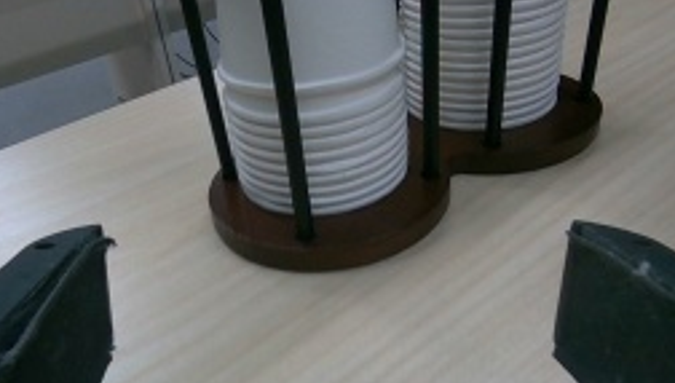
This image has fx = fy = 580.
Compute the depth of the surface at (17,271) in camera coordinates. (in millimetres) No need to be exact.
Roughly 73 mm.
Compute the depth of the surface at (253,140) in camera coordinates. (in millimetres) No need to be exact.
Roughly 225 mm.
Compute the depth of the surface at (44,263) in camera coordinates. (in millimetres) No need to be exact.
Roughly 75 mm.
